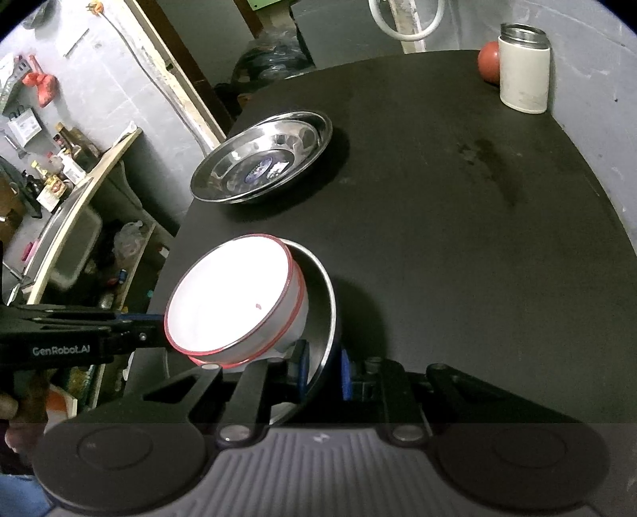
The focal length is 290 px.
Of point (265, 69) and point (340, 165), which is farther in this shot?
point (265, 69)

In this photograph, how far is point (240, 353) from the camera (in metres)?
0.14

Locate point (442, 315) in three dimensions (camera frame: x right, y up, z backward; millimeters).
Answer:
(81, -28, -192)

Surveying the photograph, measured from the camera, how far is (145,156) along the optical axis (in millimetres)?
977

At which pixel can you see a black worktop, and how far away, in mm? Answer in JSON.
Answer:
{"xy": [458, 247], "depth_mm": 214}

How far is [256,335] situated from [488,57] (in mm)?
448

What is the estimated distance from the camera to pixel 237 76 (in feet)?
4.75

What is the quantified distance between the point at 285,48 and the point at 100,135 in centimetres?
112.1

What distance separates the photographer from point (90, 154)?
85.4 cm

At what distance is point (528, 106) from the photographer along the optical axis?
262 millimetres

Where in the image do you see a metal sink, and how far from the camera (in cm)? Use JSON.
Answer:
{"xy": [78, 249], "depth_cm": 74.9}

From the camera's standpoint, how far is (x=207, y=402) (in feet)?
0.23

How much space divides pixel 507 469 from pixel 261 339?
0.12 m

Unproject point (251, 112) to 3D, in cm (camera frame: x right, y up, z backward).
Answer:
(-14.0, 31.0, -49.0)

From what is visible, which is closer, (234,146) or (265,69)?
(234,146)

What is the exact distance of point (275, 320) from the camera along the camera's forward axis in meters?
0.14

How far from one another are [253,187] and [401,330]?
9.01 inches

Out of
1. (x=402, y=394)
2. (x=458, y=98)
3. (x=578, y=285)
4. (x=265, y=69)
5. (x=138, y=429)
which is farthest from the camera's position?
(x=265, y=69)

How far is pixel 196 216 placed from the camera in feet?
1.17
